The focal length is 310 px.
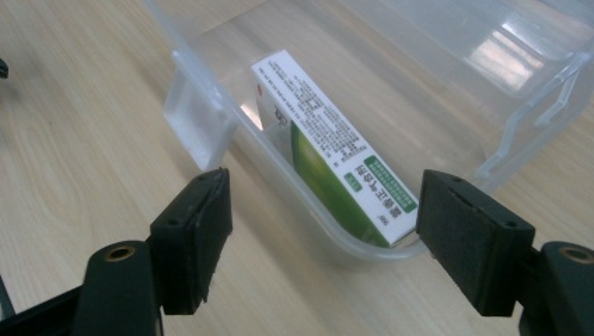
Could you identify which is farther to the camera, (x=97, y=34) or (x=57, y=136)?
(x=97, y=34)

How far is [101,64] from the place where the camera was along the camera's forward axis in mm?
335

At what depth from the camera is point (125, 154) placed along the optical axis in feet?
0.929

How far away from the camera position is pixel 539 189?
0.259 metres

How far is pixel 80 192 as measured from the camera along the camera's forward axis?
26.7 centimetres

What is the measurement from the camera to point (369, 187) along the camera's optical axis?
158 millimetres

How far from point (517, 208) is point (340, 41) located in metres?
0.238

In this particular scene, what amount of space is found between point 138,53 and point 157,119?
0.099 m

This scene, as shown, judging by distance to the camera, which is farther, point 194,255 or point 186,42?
point 186,42

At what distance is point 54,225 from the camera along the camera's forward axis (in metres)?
0.254

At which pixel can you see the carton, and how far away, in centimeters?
(330, 148), 16.9 centimeters

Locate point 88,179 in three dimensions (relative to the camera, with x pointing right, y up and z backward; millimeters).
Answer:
(-187, -11, -272)

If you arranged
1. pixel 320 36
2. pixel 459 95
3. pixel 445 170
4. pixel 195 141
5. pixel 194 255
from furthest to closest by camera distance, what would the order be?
pixel 320 36 > pixel 459 95 > pixel 445 170 > pixel 195 141 > pixel 194 255

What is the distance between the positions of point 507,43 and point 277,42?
0.832ft

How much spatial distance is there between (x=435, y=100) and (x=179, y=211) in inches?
11.57

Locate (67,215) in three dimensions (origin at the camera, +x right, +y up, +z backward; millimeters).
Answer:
(-195, -40, -258)

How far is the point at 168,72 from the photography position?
0.328m

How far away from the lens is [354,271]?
0.763ft
